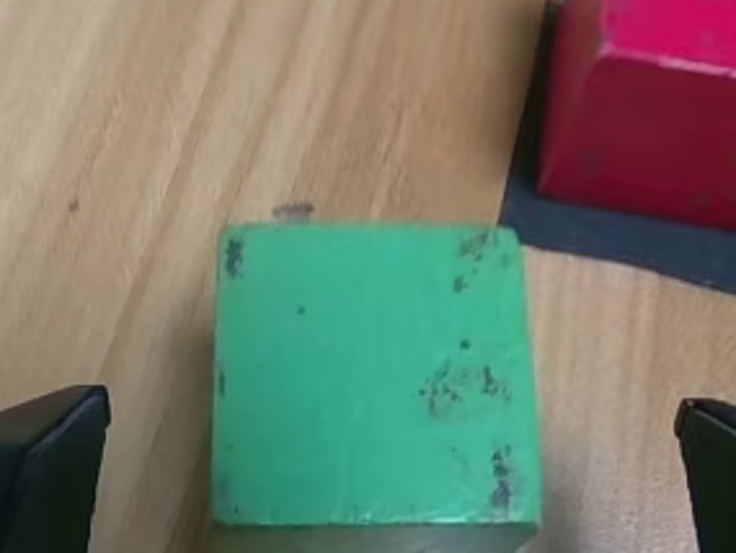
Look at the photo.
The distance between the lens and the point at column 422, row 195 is 18.1 cm.
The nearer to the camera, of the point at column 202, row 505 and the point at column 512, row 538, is the point at column 512, row 538.
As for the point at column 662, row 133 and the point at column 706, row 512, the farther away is the point at column 662, row 133.
